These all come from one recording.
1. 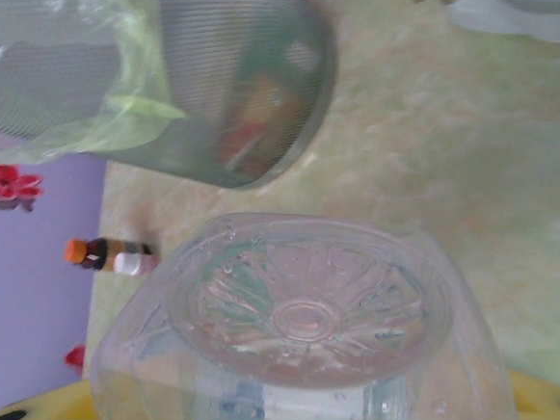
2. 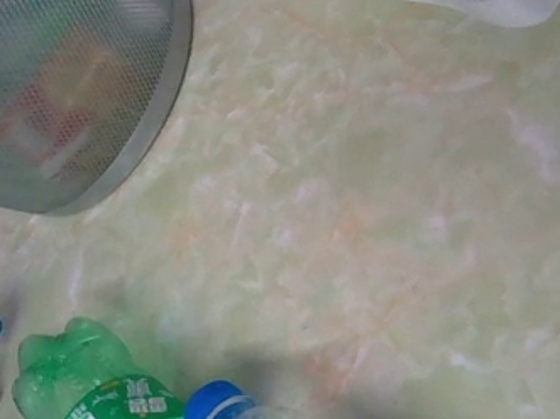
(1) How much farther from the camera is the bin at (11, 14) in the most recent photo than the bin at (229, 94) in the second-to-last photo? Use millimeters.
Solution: 66
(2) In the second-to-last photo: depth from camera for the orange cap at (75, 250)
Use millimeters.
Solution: 461
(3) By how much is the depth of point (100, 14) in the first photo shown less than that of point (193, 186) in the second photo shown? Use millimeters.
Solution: 207
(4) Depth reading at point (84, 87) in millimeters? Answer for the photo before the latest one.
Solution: 222
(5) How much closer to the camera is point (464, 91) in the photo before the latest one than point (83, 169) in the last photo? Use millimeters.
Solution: 159
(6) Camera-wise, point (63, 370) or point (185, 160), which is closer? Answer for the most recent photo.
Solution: point (63, 370)
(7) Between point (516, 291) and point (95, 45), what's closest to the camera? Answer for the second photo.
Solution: point (516, 291)
